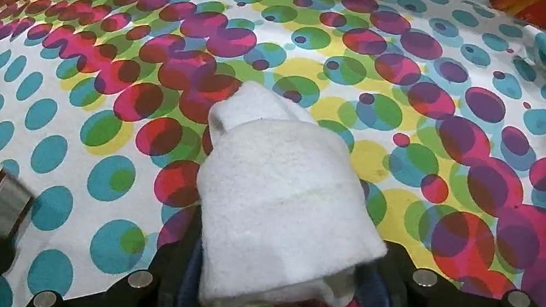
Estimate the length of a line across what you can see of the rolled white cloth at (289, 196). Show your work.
Physical span ≈ 4.9 cm
Edge pixels: (200, 198), (365, 195)
Span in pixels = sqrt((365 - 200)^2 + (198 - 195)^2) = 165 px
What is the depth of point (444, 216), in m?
0.128
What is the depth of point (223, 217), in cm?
9.0
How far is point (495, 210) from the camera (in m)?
0.128
